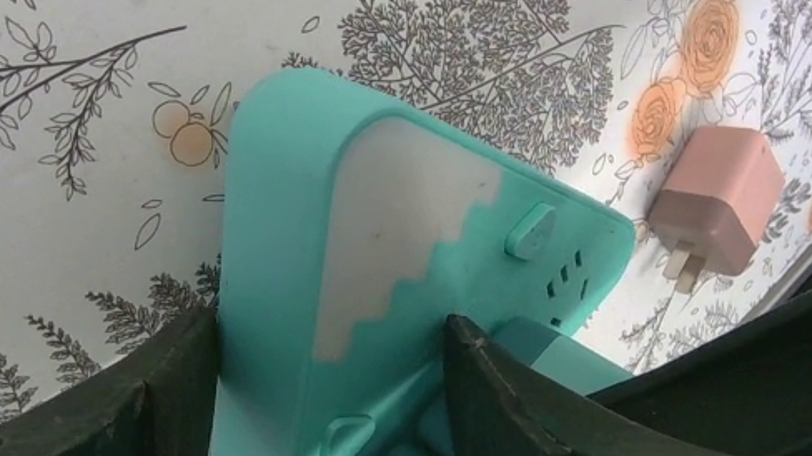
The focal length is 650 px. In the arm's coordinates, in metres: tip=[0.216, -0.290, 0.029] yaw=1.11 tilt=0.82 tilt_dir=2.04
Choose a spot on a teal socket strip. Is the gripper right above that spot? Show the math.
Teal socket strip: at (378, 225)
Spot straight below the gripper: (326, 324)
Error right in the picture ≈ -0.003 m
Error up in the picture ≈ 0.028 m
Picture right, in the arm's axes = (cos(yaw), sin(yaw)) = (cos(1.11), sin(1.11)) = (0.445, 0.896)
Picture up, in the arm's axes = (-sin(yaw), cos(yaw)) = (-0.896, 0.445)
Move = error right · picture right + error up · picture up = -0.003 · (0.445, 0.896) + 0.028 · (-0.896, 0.445) = (-0.026, 0.010) m
New position = tip + move = (0.216, -0.290) + (-0.026, 0.010) = (0.190, -0.280) m
Length of the move = √((-0.026)² + 0.010²) = 0.028 m
Lined up (within 0.02 m)? 0.028 ≥ 0.02, so no
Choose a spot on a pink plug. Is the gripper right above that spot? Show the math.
Pink plug: at (711, 195)
Spot straight below the gripper: (326, 324)
Error right in the picture ≈ 0.169 m
Error up in the picture ≈ 0.013 m
Picture right, in the arm's axes = (cos(yaw), sin(yaw)) = (cos(1.11), sin(1.11)) = (0.445, 0.896)
Picture up, in the arm's axes = (-sin(yaw), cos(yaw)) = (-0.896, 0.445)
Move = error right · picture right + error up · picture up = 0.169 · (0.445, 0.896) + 0.013 · (-0.896, 0.445) = (0.064, 0.157) m
New position = tip + move = (0.216, -0.290) + (0.064, 0.157) = (0.280, -0.133) m
Length of the move = √(0.064² + 0.157²) = 0.170 m
Lined up (within 0.02 m)? 0.170 ≥ 0.02, so no
